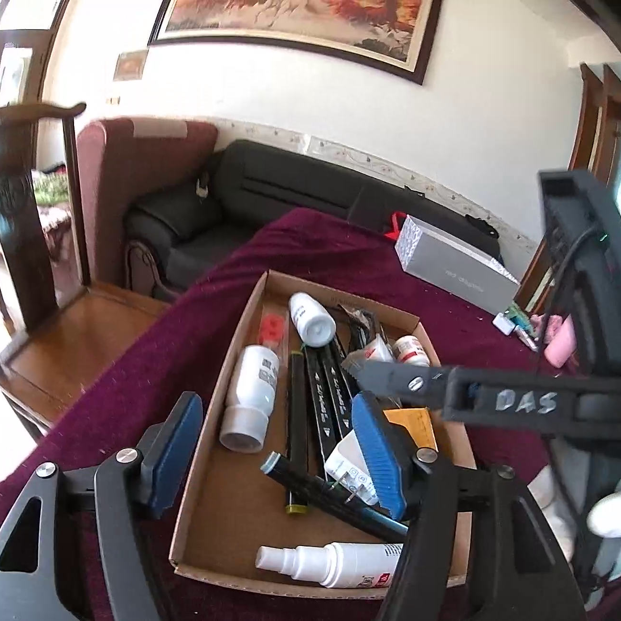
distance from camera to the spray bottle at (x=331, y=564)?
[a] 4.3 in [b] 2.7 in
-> a
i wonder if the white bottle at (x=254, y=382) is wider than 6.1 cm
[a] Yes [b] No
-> b
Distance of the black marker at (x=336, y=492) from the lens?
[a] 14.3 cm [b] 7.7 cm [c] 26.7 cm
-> a
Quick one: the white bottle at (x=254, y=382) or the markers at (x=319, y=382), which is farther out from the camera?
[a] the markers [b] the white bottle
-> a
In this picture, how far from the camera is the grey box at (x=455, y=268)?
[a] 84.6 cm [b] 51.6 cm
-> b
